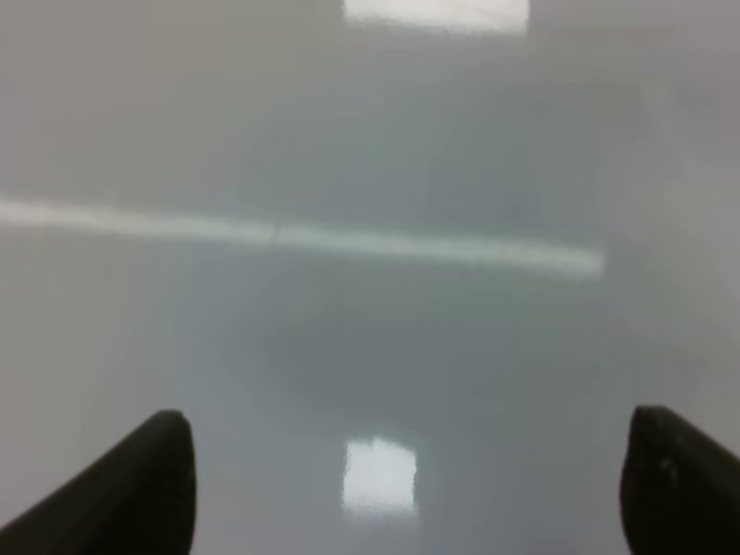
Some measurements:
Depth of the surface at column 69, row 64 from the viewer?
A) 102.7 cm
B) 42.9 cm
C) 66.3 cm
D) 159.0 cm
A
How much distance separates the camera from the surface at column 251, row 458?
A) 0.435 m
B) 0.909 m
B
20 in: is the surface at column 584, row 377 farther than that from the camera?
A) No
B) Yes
B
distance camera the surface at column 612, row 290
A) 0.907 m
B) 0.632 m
A
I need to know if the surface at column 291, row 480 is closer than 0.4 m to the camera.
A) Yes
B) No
B
